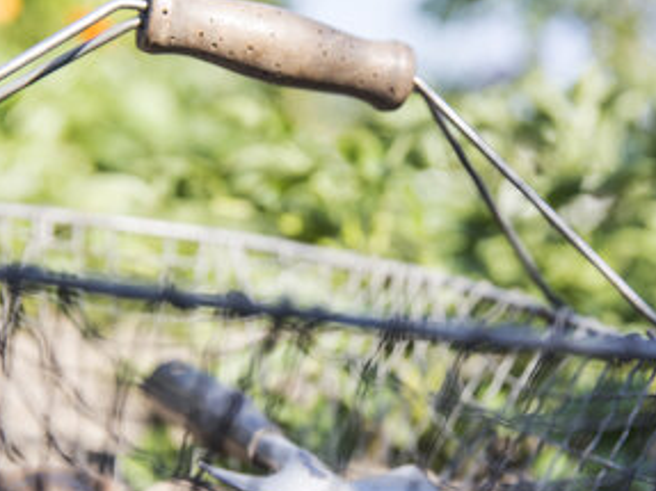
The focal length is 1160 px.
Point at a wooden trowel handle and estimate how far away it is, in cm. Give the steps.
Location: (218, 414)
Edges: (154, 373), (286, 457)
Apparent size = √((286 - 154)² + (457 - 373)²) = 156 px
Actual size ≈ 8.1 cm
Distance from the camera = focal length · actual size / apparent size = 1160 · 8.1 / 156 = 60.2 cm
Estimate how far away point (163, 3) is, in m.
0.453
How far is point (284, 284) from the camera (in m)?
0.787
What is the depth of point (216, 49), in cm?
46.6
